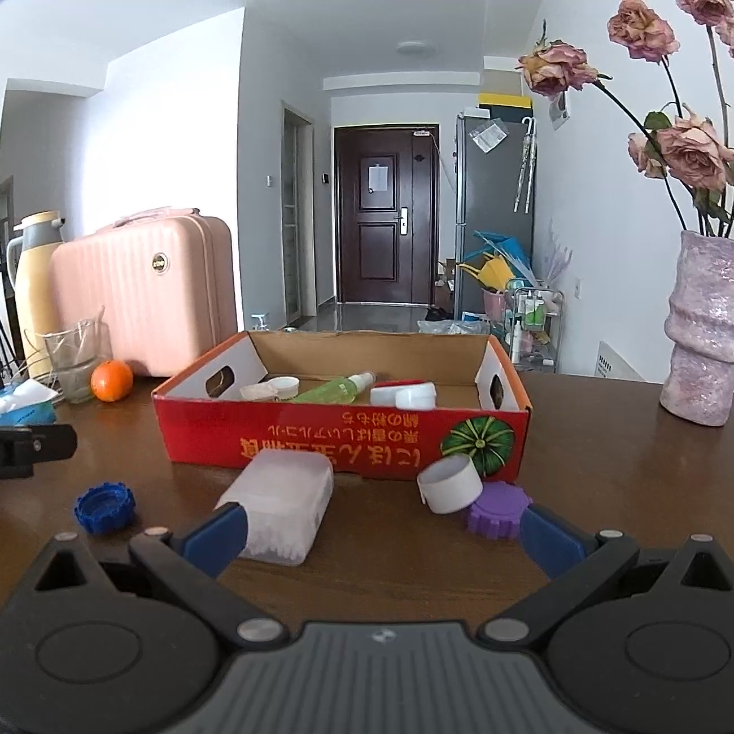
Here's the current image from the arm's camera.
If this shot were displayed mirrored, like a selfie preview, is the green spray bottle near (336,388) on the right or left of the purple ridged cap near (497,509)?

right

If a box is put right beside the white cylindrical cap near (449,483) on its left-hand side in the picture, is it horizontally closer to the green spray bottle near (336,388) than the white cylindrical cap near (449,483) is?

yes

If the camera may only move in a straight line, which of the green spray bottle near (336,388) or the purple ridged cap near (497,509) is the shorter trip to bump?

the purple ridged cap

